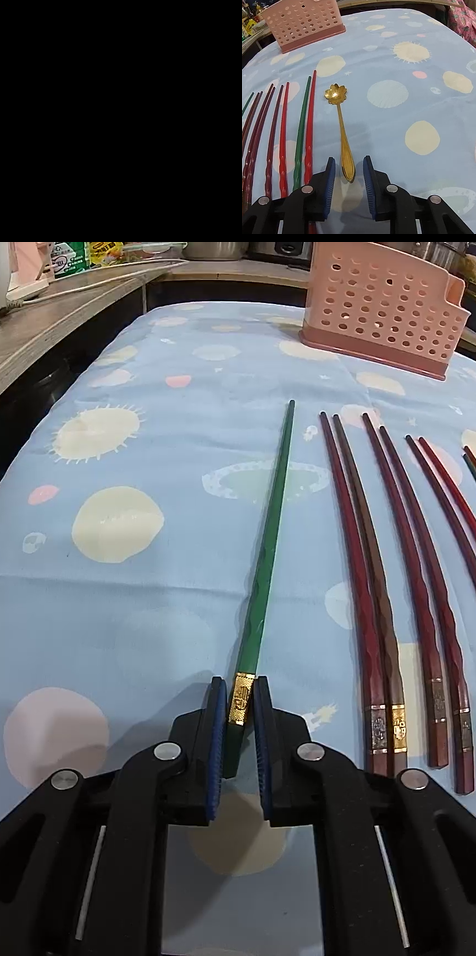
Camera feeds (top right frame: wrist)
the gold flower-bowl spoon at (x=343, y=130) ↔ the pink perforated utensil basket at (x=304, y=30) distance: 29.8 cm
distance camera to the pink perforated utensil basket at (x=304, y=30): 29.5 cm
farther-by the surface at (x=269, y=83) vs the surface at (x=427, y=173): 13.9 cm
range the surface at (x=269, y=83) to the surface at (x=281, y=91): 6.4 cm
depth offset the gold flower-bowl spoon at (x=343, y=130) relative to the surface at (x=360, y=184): 3.4 cm
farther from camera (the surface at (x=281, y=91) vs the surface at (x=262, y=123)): the surface at (x=281, y=91)
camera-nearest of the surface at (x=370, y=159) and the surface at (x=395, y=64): the surface at (x=370, y=159)
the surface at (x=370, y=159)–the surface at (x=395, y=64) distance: 15.1 cm
